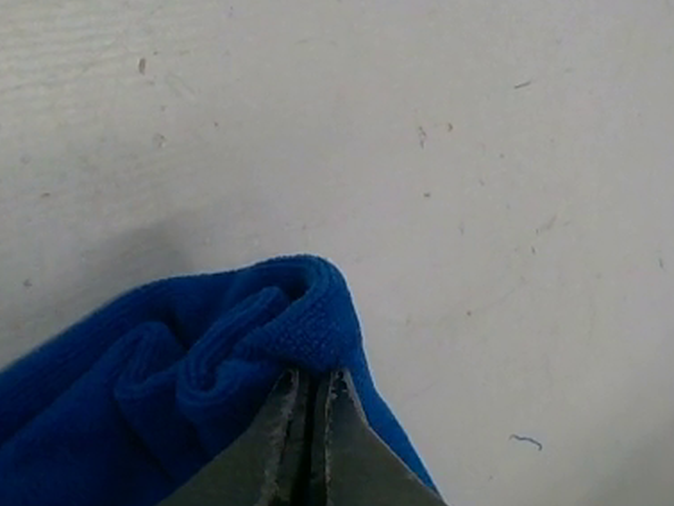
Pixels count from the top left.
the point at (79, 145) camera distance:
6.6 inches
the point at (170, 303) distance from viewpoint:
6.7 inches
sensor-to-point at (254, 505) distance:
3.1 inches
